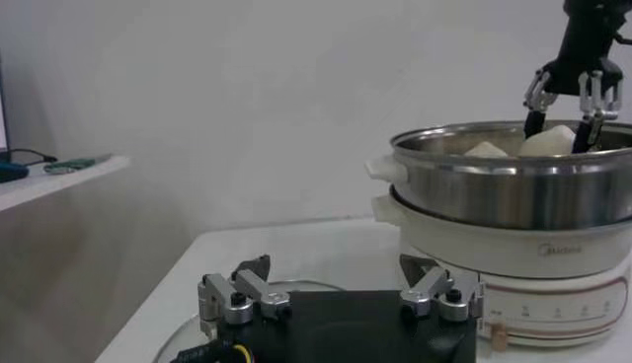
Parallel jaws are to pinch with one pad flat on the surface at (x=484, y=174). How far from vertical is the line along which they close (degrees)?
89
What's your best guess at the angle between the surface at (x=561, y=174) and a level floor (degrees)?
88
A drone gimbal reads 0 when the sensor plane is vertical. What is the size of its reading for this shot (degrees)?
15
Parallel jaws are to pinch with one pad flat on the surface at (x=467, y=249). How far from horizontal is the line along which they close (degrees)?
7
